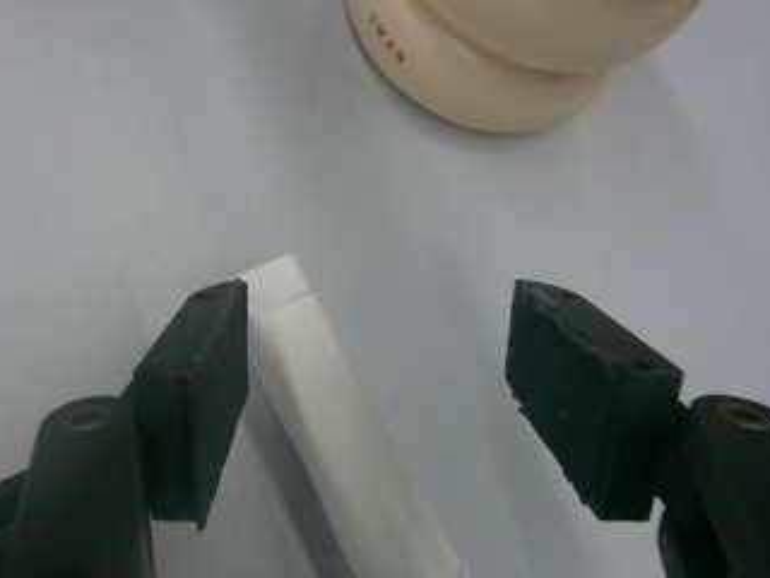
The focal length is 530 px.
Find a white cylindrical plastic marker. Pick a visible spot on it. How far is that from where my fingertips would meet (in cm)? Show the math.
Where the fingertips would meet: pixel (372, 318), depth: about 11.2 cm
White cylindrical plastic marker: pixel (393, 540), depth: about 11.7 cm
Ahead = object depth - fingertip depth = 11.7 - 11.2 = 0.5 cm
Right of the fingertips: about 0.5 cm
Down from the fingertips: about 5.0 cm
Total distance = sqrt(ahead^2 + right^2 + down^2) = sqrt(0.5^2 + 0.5^2 + 5.0^2) = 5.0 cm
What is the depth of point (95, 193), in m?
0.145
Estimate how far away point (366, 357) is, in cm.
15.2
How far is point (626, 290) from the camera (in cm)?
18.3
